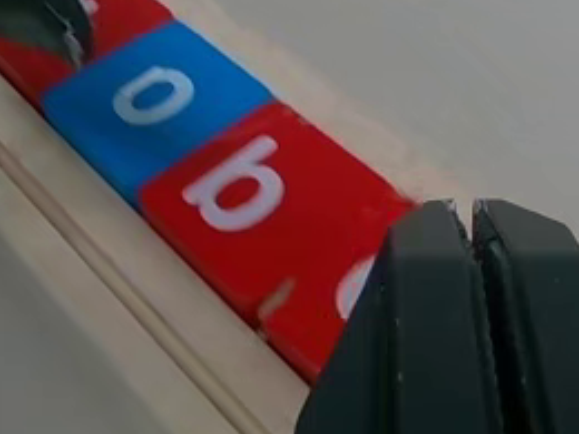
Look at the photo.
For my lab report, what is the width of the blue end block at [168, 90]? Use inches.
1.2 inches wide.
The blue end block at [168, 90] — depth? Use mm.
The camera is 158 millimeters from the blue end block at [168, 90].
